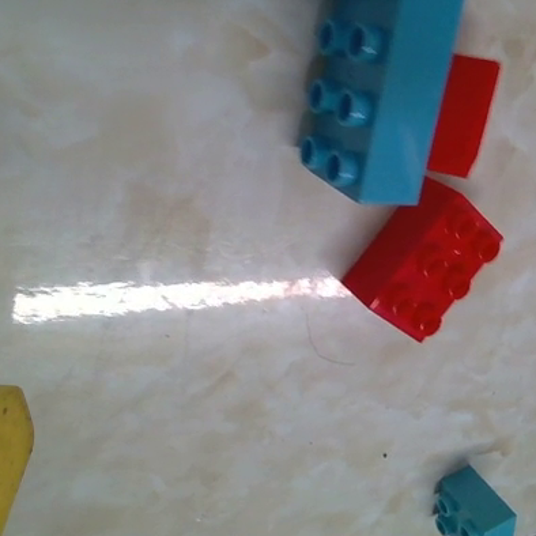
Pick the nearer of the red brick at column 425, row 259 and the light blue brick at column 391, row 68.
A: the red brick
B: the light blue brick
B: the light blue brick
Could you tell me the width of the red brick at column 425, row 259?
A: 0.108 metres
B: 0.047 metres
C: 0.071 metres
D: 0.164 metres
B: 0.047 metres
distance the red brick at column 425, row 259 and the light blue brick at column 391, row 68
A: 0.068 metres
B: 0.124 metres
A: 0.068 metres
